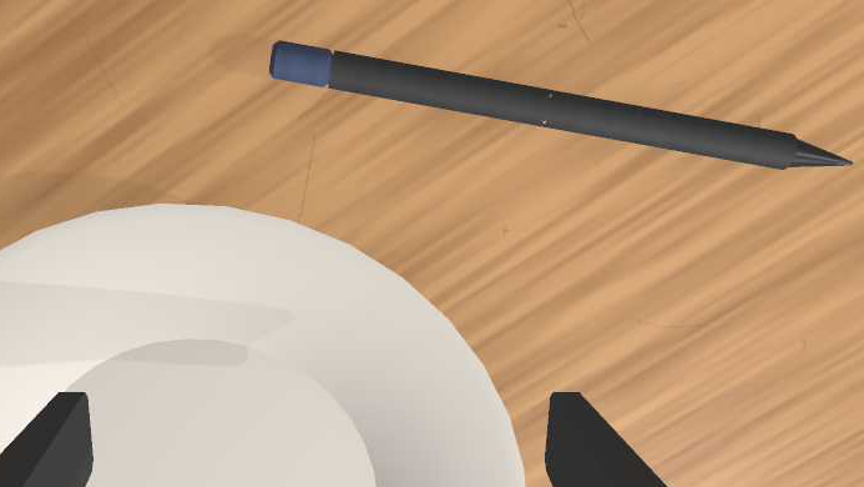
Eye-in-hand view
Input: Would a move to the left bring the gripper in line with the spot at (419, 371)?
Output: no
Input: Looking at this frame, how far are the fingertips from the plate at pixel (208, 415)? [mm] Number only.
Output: 45
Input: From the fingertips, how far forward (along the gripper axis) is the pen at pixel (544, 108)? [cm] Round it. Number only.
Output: 3
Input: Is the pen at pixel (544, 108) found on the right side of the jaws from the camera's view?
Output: yes
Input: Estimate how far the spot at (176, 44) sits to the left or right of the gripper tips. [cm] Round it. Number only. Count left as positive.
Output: +3
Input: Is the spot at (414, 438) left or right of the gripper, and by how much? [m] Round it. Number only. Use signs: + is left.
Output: -0.02
